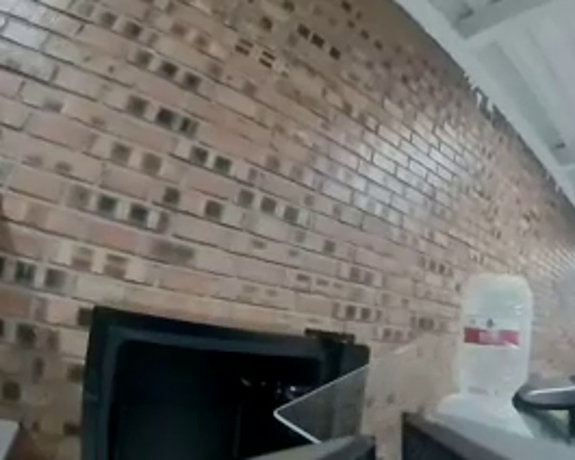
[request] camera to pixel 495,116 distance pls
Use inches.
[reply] ~62.2 in.
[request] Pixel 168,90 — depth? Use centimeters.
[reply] ~78.4 cm.
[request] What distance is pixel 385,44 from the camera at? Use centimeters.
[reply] ~116.5 cm.
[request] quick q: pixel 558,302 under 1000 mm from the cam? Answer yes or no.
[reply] No.
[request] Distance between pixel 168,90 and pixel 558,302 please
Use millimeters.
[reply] ~2795 mm.
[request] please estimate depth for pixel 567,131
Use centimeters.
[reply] ~204.7 cm.
